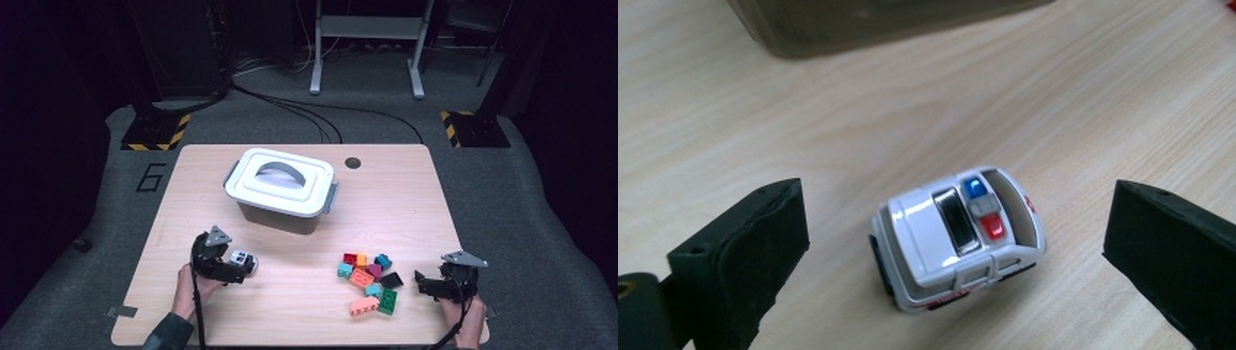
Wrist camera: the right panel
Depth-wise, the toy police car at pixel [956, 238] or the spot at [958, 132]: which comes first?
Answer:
the toy police car at pixel [956, 238]
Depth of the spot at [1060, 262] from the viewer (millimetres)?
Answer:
about 135 mm
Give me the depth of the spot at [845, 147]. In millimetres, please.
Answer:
about 151 mm
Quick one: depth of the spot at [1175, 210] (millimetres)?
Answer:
about 69 mm
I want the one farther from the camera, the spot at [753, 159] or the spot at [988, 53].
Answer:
the spot at [988, 53]
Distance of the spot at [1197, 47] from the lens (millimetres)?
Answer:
about 192 mm
